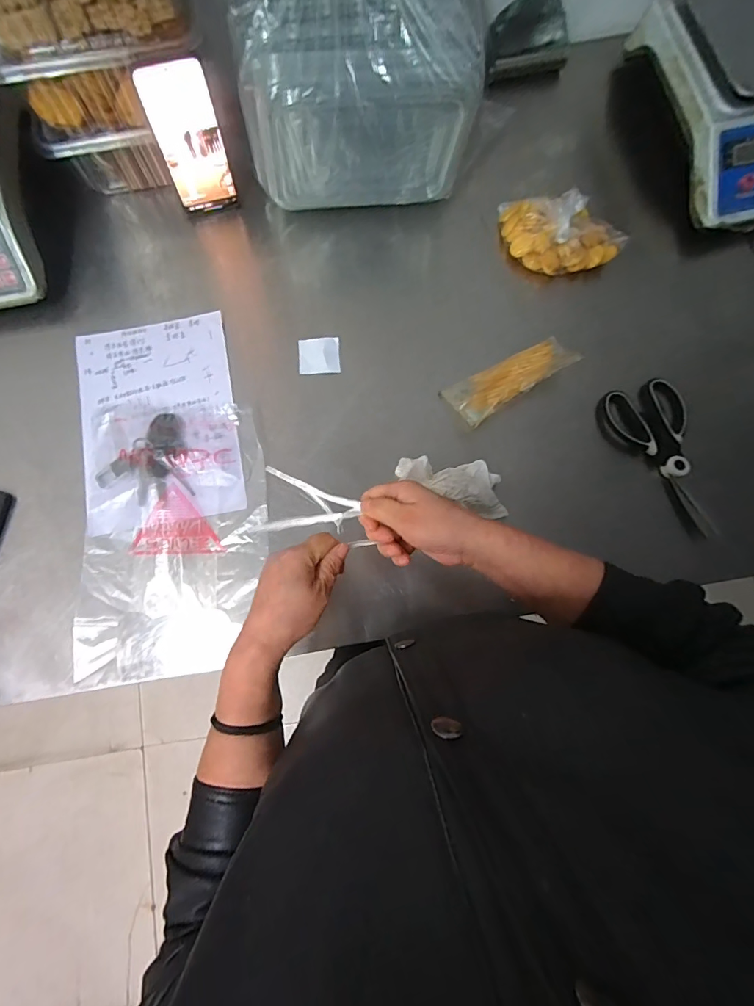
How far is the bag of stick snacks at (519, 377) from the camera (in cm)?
52.4
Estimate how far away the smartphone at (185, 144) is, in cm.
52.6
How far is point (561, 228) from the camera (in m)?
0.52
